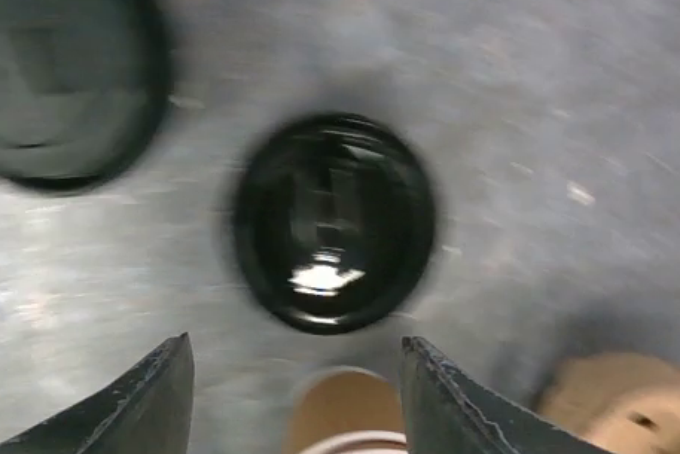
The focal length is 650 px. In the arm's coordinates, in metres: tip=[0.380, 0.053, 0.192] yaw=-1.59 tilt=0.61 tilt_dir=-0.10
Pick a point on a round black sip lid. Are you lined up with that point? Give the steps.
Round black sip lid: at (334, 216)
Spot straight below the gripper: (282, 235)
Gap right in the image ≈ 0.022 m
Gap up in the image ≈ 0.006 m
Image right, in the arm's axes = (cos(yaw), sin(yaw)) = (cos(-1.59), sin(-1.59)) = (-0.019, -1.000)
Image up, in the arm's axes = (-sin(yaw), cos(yaw)) = (1.000, -0.019)
Move = gap right · image right + gap up · image up = 0.022 · (-0.019, -1.000) + 0.006 · (1.000, -0.019) = (0.006, -0.022) m
New position = tip + move = (0.380, 0.053) + (0.006, -0.022) = (0.386, 0.031) m
Distance to move = √(0.006² + (-0.022)²) = 0.023 m
Lined up (within 0.02 m)? 0.023 ≥ 0.02, so no
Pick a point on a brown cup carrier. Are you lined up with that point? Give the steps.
Brown cup carrier: at (636, 405)
Spot straight below the gripper: (282, 235)
Gap right in the image ≈ 0.153 m
Gap up in the image ≈ -0.075 m
Image right, in the arm's axes = (cos(yaw), sin(yaw)) = (cos(-1.59), sin(-1.59)) = (-0.019, -1.000)
Image up, in the arm's axes = (-sin(yaw), cos(yaw)) = (1.000, -0.019)
Move = gap right · image right + gap up · image up = 0.153 · (-0.019, -1.000) + (-0.075) · (1.000, -0.019) = (-0.078, -0.152) m
New position = tip + move = (0.380, 0.053) + (-0.078, -0.152) = (0.302, -0.099) m
Distance to move = √((-0.078)² + (-0.152)²) = 0.171 m
Lined up (within 0.02 m)? 0.171 ≥ 0.02, so no
